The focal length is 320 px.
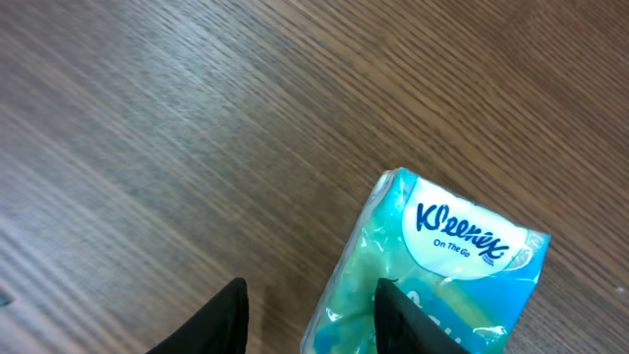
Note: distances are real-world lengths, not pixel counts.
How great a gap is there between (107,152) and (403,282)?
4.43 inches

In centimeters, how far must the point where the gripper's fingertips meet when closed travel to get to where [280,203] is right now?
3.7

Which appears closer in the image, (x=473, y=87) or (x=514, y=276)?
(x=514, y=276)

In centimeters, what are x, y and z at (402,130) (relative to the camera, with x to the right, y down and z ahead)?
(3.5, -1.8, 12.4)

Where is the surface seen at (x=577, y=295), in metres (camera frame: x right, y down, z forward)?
(0.103, 0.046, 0.123)

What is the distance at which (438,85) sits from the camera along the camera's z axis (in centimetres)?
12.6

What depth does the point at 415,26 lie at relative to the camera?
0.419 feet

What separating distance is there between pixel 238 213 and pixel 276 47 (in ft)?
0.216

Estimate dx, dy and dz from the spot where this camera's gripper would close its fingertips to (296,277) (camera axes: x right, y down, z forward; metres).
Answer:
(-0.005, 0.003, 0.023)

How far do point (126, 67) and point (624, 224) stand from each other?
0.204 meters

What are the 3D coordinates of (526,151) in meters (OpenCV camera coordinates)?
(0.086, -0.010, 0.126)

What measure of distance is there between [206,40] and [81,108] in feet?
0.175

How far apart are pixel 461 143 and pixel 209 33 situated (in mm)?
107

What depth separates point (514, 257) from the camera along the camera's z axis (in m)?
0.090

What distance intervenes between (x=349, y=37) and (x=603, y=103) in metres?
0.108

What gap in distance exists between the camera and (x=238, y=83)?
0.122m

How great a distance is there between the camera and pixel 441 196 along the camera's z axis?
3.58 inches

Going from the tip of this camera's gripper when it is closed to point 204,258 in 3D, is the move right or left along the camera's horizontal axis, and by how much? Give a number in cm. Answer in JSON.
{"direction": "left", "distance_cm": 3.9}

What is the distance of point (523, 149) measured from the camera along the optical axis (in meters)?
0.126

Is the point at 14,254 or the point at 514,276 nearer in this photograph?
the point at 514,276

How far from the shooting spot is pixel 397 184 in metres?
0.092

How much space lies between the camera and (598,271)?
124mm

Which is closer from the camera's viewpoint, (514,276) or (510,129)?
(514,276)

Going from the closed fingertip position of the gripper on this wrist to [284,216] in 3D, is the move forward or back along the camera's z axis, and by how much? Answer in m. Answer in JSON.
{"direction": "forward", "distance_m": 0.024}

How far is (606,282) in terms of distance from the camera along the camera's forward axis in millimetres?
124
